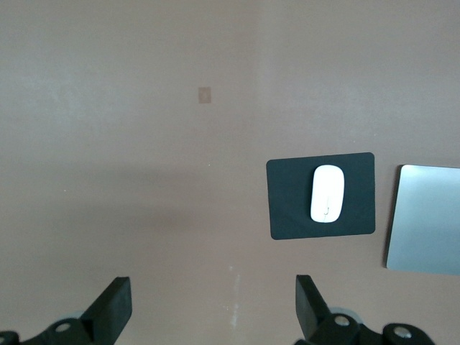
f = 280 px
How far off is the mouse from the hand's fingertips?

41.2 cm

